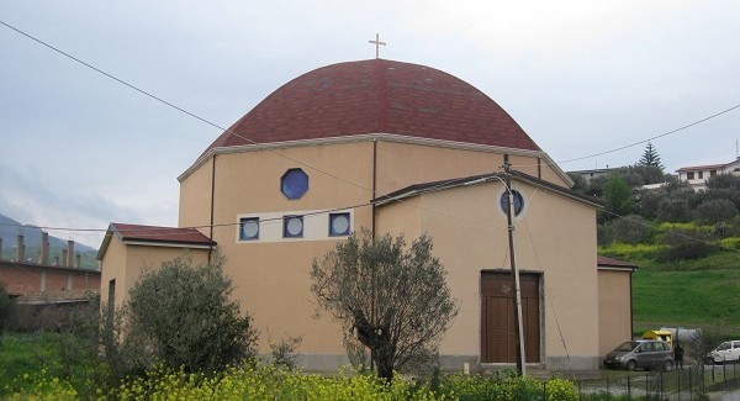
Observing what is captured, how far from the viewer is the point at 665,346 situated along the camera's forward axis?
34500mm

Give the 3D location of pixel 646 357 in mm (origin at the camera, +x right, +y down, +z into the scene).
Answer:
(10710, 6058, 31922)

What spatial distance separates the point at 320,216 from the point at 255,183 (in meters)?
2.81

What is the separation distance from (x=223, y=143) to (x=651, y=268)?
52.1 metres

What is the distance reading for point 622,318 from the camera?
32438mm

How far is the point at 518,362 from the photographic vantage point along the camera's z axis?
2091cm

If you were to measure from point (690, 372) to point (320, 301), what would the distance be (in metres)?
10.7

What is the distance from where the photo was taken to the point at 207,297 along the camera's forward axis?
15.3 m

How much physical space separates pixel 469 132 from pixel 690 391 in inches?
468

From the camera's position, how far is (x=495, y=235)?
2559 cm

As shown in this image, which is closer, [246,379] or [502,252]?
[246,379]

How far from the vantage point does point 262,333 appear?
28.1m

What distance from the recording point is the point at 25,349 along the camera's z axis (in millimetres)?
32469

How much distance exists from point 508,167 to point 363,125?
722 centimetres

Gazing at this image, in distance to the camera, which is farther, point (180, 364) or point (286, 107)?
point (286, 107)

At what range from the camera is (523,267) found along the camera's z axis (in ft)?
84.1

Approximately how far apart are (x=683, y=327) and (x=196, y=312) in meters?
42.2

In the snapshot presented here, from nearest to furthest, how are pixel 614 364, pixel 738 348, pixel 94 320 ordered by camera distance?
pixel 94 320
pixel 614 364
pixel 738 348

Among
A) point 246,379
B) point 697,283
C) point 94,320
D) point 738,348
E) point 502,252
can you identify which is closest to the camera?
point 246,379

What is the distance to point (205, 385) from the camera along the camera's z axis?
12.4m

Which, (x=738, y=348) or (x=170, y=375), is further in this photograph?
(x=738, y=348)

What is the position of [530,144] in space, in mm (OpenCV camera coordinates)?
(5973, -2059, 30625)

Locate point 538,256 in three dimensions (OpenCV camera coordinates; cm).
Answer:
(529, 175, 2595)
